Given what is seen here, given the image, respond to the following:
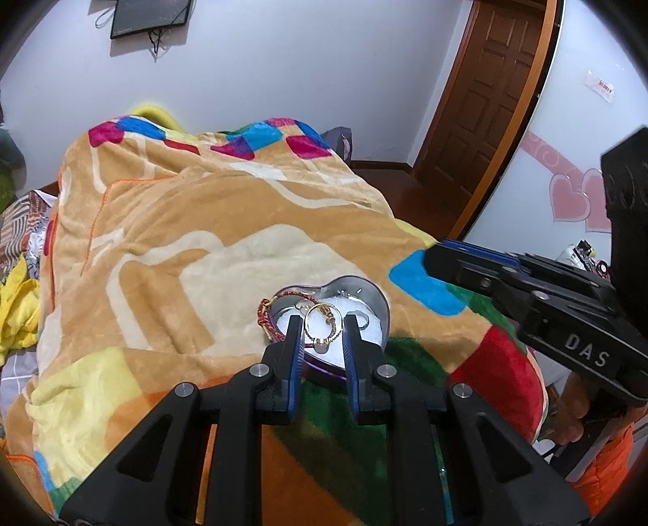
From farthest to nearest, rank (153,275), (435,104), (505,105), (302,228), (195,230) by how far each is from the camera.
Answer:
(435,104)
(505,105)
(302,228)
(195,230)
(153,275)

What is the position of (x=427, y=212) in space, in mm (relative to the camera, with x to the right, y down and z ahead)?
(745, -350, 1681)

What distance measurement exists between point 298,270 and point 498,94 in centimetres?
189.7

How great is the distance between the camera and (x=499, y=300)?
8.9 cm

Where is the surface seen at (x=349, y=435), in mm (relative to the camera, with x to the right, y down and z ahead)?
(18, 127, 149)

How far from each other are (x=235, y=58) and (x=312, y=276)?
1304 millimetres

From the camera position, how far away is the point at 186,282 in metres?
0.213

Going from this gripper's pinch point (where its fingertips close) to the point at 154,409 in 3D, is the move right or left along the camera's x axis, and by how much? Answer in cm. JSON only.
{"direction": "left", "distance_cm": 5.1}

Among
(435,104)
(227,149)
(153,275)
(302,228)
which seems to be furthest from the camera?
(435,104)

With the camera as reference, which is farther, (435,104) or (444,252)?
(435,104)

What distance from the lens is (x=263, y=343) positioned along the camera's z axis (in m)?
0.194

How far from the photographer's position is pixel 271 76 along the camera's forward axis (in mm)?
1068

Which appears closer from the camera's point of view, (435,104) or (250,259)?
(250,259)

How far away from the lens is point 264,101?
116.8 centimetres

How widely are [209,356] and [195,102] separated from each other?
1.344 meters

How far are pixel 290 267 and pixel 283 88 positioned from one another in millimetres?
1341

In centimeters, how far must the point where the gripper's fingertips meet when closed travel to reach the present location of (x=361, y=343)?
3.7

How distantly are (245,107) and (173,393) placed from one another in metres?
1.458

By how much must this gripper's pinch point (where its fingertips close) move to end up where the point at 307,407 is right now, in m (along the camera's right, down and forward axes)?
(-0.013, 0.074, 0.031)

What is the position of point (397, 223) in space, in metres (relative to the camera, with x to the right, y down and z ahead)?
(0.112, -0.056, 0.368)

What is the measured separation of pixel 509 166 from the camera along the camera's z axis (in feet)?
2.751

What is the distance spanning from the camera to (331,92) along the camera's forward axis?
1.297 meters

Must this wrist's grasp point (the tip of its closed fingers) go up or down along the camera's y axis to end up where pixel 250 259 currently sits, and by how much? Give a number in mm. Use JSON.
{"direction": "up", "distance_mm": 36}

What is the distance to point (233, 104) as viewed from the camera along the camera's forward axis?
109.5 cm

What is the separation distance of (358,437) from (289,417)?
120 millimetres

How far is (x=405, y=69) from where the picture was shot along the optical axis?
132.8 centimetres

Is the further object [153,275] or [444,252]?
[153,275]
